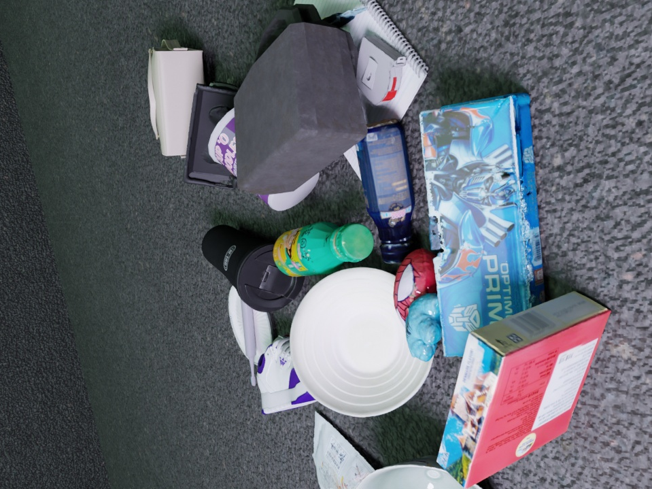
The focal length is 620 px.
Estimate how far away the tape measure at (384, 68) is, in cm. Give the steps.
Opposite edges: (373, 33), (373, 104)
True size: about 7.8 cm
Size in the image = 104 - 33 = 71 px
Depth = focal length * true size / size in the image = 620 * 7.8 / 71 = 68.1 cm
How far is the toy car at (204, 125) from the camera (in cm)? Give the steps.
Opposite edges: (212, 84), (210, 186)
True size: about 16.6 cm
Size in the image = sqrt((212 - 210)^2 + (186 - 84)^2) = 102 px
Depth = focal length * true size / size in the image = 620 * 16.6 / 102 = 100.9 cm
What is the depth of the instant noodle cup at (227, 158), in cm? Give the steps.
Opposite edges: (213, 129), (304, 198)
True size: about 15.8 cm
Size in the image = sqrt((304 - 213)^2 + (198 - 129)^2) = 114 px
Depth = focal length * true size / size in the image = 620 * 15.8 / 114 = 85.9 cm
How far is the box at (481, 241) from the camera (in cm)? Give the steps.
Opposite edges: (440, 108), (462, 356)
True size: about 23.4 cm
Size in the image = sqrt((462 - 440)^2 + (356 - 108)^2) = 249 px
Depth = focal length * true size / size in the image = 620 * 23.4 / 249 = 58.3 cm
